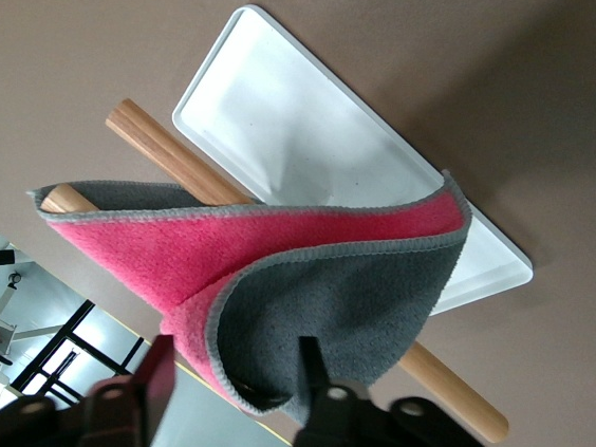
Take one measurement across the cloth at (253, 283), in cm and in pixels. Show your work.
Actual size ~ 8.5 cm
Opposite edges: (252, 205), (256, 413)
Apparent size = sqrt((256 - 252)**2 + (413 - 205)**2) = 208 px
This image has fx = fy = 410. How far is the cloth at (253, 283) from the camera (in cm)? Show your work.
Depth = focal length * actual size / apparent size = 410 * 8.5 / 208 = 16.8 cm
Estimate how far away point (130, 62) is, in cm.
28.0
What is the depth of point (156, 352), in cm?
14.3
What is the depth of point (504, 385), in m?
0.332
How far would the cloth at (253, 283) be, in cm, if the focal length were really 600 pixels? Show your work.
Depth = focal length * actual size / apparent size = 600 * 8.5 / 208 = 24.5 cm
